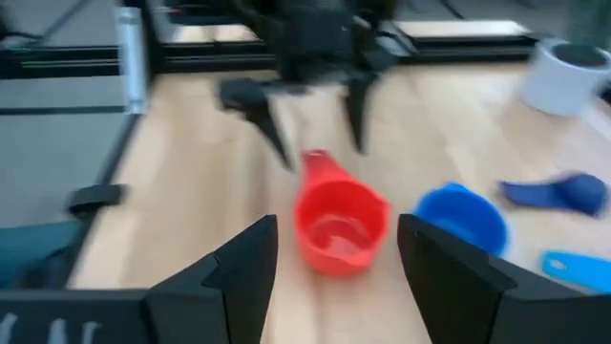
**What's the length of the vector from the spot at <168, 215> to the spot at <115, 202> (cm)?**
6.4 centimeters.

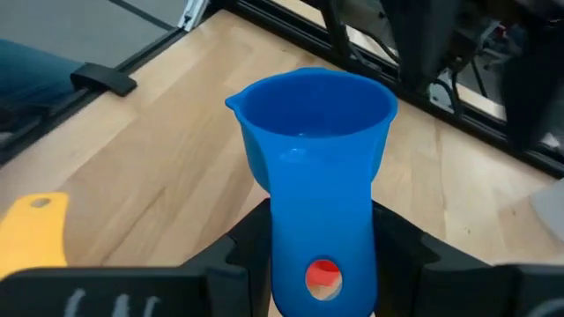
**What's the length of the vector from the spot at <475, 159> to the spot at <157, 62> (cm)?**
49.8 centimeters.

